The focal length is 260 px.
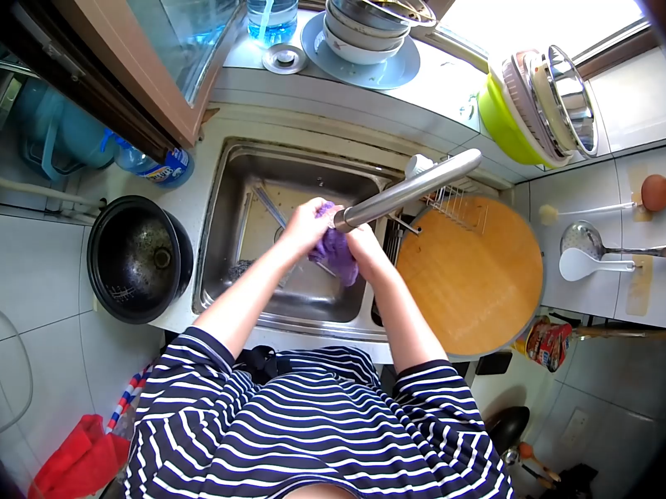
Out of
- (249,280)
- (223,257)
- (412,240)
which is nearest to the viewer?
(249,280)

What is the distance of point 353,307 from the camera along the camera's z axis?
622 mm

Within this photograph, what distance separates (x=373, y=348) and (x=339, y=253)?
279 millimetres

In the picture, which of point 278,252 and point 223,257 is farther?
point 223,257

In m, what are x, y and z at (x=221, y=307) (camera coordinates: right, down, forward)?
(-0.143, 0.076, 0.302)

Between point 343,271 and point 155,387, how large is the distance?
386 mm

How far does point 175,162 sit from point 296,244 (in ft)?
1.011

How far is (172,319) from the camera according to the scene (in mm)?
493

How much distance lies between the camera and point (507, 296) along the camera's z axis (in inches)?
19.65

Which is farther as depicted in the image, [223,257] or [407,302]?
[223,257]

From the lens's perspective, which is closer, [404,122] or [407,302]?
[407,302]

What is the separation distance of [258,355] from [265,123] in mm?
507

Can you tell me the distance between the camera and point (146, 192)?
47.3 cm

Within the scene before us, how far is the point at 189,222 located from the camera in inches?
19.81

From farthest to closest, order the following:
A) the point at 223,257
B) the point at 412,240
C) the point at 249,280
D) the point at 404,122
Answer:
the point at 223,257, the point at 412,240, the point at 404,122, the point at 249,280

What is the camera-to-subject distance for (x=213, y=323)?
0.287m

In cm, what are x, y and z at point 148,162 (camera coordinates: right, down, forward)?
(-33.7, -15.9, 35.8)

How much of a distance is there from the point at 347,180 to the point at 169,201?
51.8cm

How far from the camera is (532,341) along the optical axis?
530mm

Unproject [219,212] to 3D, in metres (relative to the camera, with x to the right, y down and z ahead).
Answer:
(-0.318, -0.102, 0.662)

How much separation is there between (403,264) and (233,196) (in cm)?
49.4

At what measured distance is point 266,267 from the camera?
13.74 inches

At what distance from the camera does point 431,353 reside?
1.075 feet
